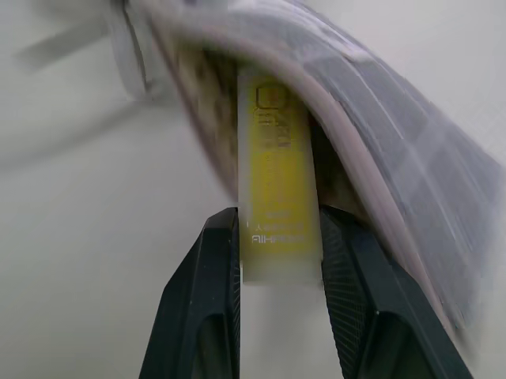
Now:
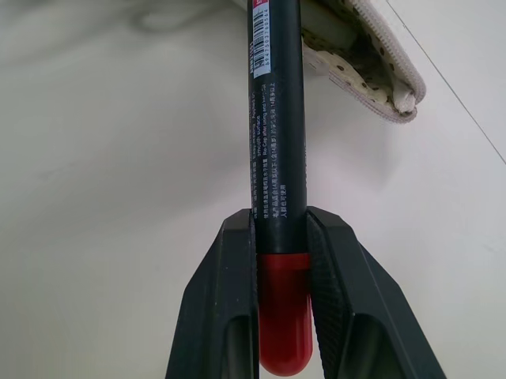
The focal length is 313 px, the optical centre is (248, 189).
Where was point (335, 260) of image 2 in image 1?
on the gripper
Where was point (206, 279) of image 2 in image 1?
on the gripper
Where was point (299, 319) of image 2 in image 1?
on the gripper
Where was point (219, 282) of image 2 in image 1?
on the gripper
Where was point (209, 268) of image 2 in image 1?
on the gripper
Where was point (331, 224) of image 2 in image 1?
on the gripper
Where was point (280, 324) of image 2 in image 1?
moved
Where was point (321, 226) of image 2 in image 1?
on the gripper
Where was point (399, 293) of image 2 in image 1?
on the gripper
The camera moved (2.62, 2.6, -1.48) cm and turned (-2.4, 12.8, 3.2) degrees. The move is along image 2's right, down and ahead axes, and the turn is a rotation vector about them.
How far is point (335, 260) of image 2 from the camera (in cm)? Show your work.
Match in image 1: it moves with the camera, so can't triangulate
Estimated depth ≈ 6.7 cm
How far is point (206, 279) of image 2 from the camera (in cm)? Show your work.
Match in image 1: it moves with the camera, so can't triangulate
Estimated depth ≈ 6.6 cm
